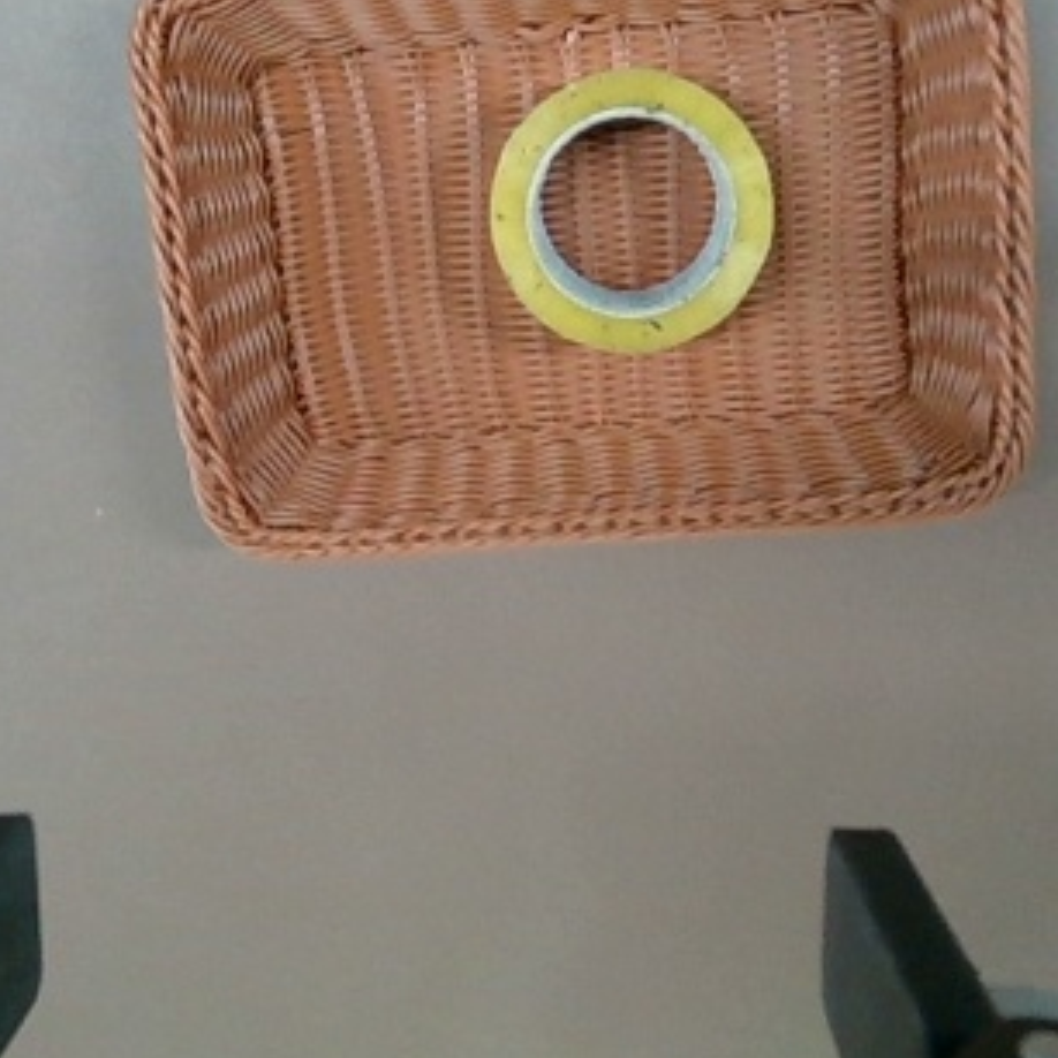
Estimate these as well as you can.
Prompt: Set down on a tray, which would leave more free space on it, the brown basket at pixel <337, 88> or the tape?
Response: the tape

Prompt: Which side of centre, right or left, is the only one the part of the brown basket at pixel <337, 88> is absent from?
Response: right

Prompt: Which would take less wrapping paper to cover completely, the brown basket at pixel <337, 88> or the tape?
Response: the tape

